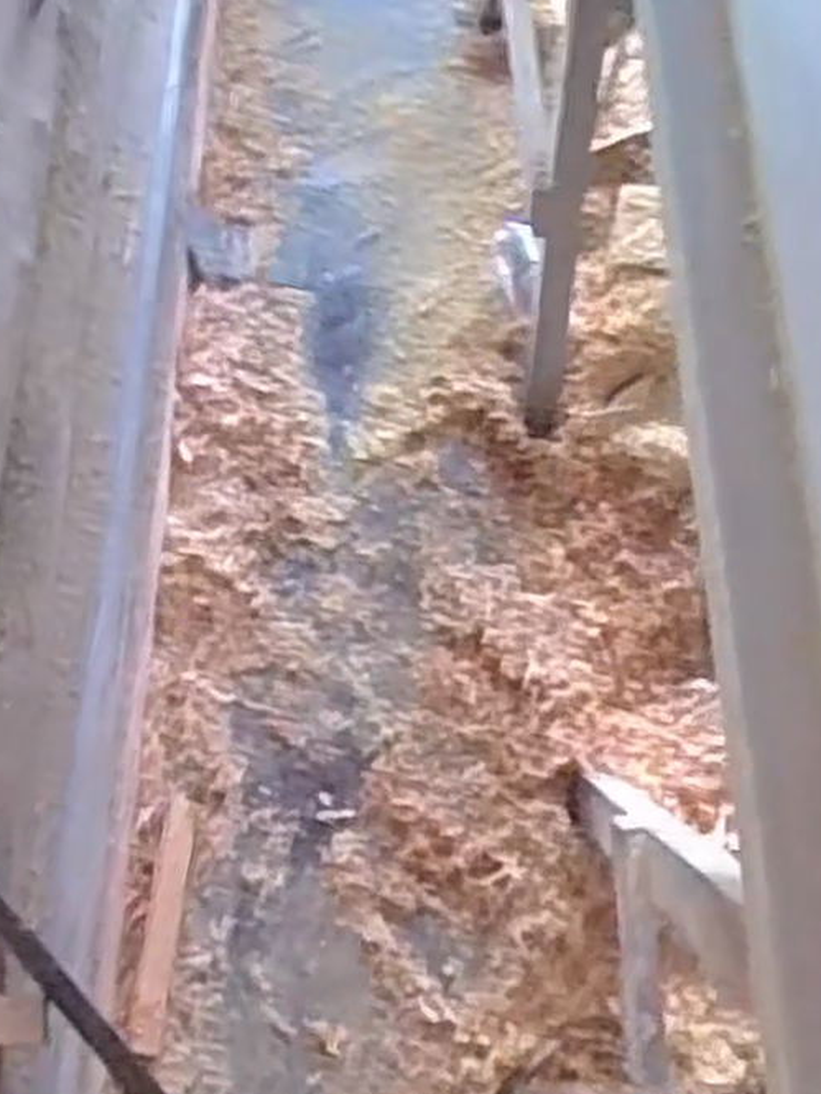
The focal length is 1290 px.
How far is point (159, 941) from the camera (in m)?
1.310
